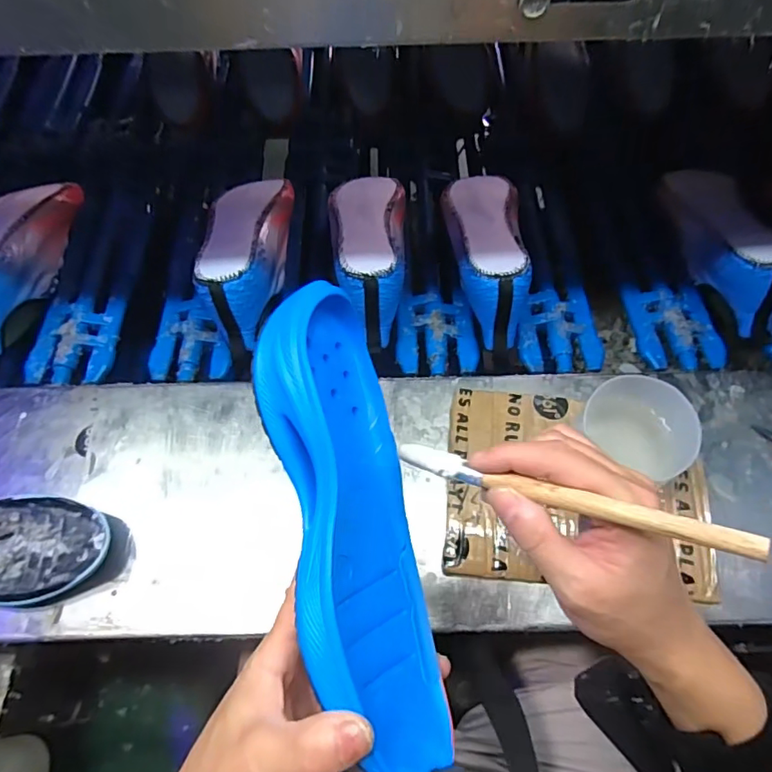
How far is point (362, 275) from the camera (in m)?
0.542
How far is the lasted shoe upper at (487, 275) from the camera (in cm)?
59.0
